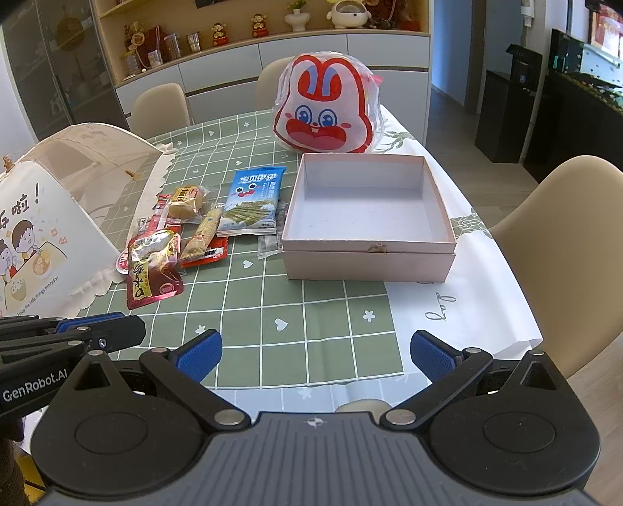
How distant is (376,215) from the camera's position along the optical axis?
43.4 centimetres

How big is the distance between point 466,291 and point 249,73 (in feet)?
4.626

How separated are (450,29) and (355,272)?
3.420m

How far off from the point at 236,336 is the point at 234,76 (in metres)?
1.387

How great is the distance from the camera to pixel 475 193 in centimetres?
167.1

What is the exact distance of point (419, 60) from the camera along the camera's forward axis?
115.1cm

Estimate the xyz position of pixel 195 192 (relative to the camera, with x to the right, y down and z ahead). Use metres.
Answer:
(-0.205, -0.120, 0.457)

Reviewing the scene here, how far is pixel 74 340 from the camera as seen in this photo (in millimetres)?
95

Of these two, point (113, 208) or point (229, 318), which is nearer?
point (229, 318)

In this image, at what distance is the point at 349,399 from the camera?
0.868 ft

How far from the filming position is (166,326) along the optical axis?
33.4 cm

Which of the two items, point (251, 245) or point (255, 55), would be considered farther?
point (255, 55)

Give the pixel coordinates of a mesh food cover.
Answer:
[58, 210]

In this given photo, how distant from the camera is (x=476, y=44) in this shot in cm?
196.9

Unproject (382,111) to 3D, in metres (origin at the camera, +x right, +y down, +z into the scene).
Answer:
(0.179, -0.406, 0.687)

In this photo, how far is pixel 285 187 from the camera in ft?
1.644

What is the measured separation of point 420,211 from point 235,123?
0.544 m

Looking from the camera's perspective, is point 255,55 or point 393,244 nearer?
point 393,244
